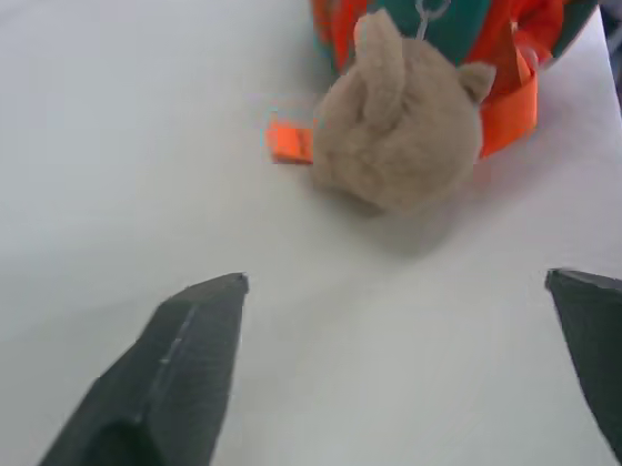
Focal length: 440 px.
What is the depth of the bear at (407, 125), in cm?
19.3
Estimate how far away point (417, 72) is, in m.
0.179
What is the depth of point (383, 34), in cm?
16.9
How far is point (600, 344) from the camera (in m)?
0.082
